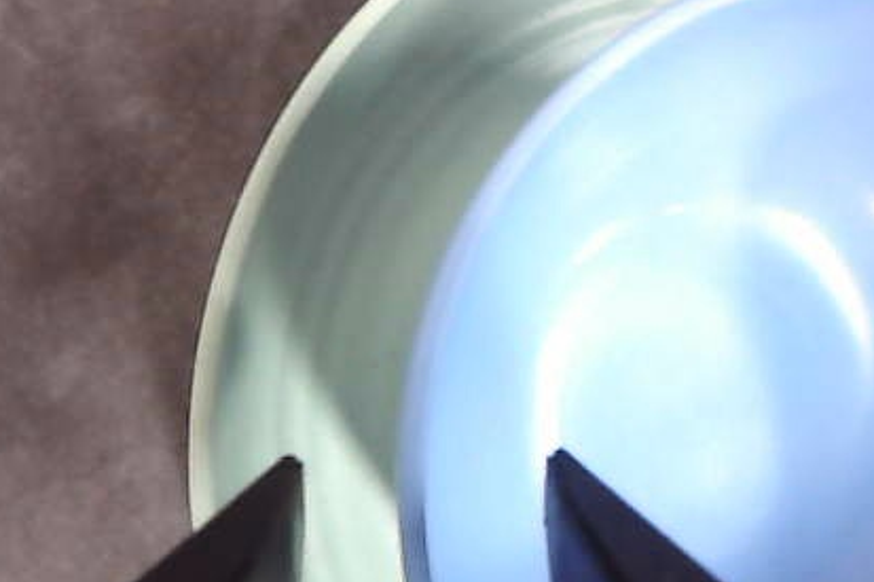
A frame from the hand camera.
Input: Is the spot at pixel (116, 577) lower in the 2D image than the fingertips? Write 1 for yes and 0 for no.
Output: 1
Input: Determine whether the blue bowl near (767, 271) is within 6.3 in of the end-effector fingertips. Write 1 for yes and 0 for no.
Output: 1
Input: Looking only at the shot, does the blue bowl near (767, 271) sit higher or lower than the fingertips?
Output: higher
